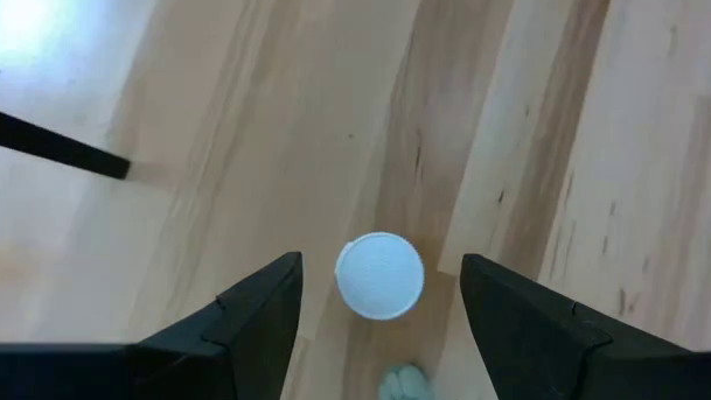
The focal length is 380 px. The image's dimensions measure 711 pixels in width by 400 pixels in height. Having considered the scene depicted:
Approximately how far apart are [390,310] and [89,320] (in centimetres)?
15.4

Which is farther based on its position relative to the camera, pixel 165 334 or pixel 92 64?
pixel 92 64

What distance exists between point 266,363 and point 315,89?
0.461 ft

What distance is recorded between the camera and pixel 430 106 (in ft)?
0.588

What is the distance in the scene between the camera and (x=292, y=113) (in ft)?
0.602

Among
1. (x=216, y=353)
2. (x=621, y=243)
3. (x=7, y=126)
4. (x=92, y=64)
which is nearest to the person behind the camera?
(x=216, y=353)

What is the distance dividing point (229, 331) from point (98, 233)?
160mm

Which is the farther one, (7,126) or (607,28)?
(607,28)

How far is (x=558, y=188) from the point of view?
0.559 ft

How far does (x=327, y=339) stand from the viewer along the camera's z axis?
0.168 m

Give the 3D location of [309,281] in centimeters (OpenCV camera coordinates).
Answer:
(-2.1, 3.7, 17.2)

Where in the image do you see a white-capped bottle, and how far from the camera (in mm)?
[378, 274], 113 mm

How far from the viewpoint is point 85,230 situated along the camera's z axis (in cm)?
18.3

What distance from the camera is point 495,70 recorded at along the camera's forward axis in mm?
179

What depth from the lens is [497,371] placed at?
3.40 inches

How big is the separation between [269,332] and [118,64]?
0.186 metres

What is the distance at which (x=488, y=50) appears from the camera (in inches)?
7.13

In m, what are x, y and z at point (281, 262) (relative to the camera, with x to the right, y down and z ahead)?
(-0.019, 0.016, 0.096)
